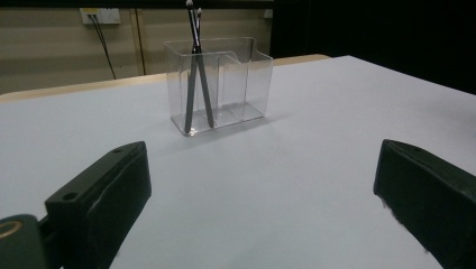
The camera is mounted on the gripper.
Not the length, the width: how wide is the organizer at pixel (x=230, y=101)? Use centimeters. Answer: I'd estimate 13.1 centimeters.
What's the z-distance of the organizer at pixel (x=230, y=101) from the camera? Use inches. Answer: It's 12.1 inches away.
